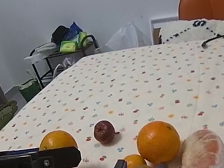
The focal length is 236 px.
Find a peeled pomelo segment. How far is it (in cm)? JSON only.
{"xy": [205, 158], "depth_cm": 19.3}
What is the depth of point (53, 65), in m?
1.976
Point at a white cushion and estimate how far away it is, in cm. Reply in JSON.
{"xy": [222, 27], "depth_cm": 72.5}
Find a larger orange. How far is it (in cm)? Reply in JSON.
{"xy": [158, 142], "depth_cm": 20.8}
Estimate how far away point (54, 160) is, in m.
0.162
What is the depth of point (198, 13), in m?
0.811
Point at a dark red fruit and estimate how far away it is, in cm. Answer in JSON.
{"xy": [105, 132], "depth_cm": 26.6}
